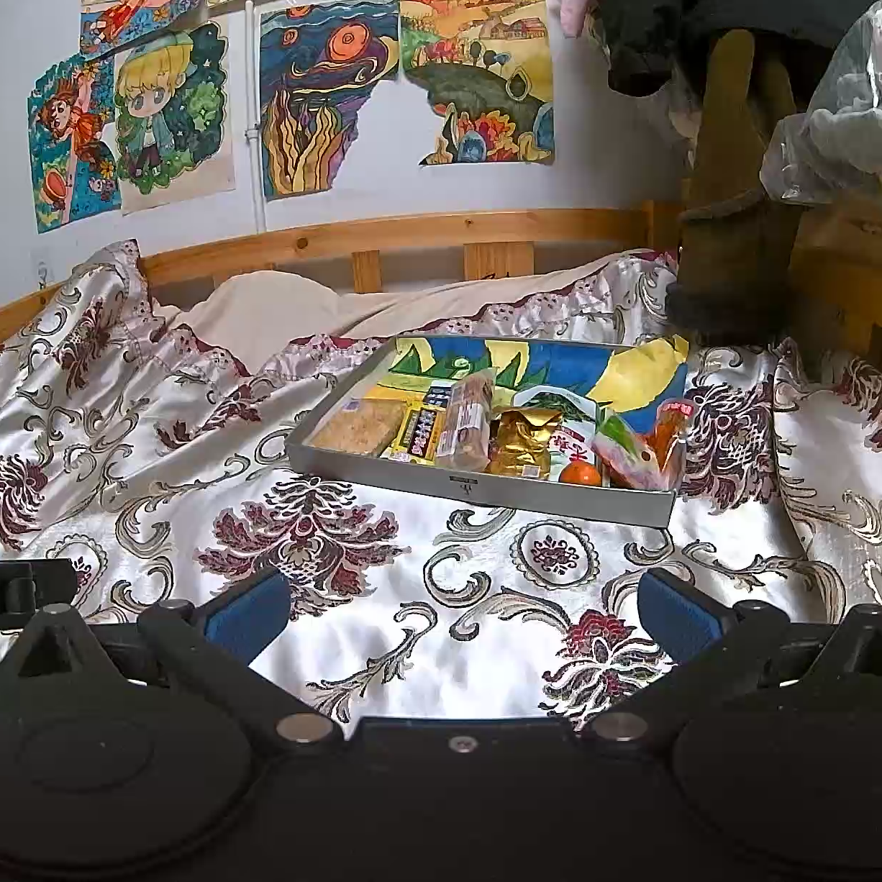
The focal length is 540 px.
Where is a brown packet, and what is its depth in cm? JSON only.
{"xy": [523, 429], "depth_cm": 47.3}
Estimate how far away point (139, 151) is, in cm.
79.0
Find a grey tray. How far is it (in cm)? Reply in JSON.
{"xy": [623, 506], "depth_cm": 39.7}
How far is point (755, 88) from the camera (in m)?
0.415
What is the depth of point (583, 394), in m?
0.572
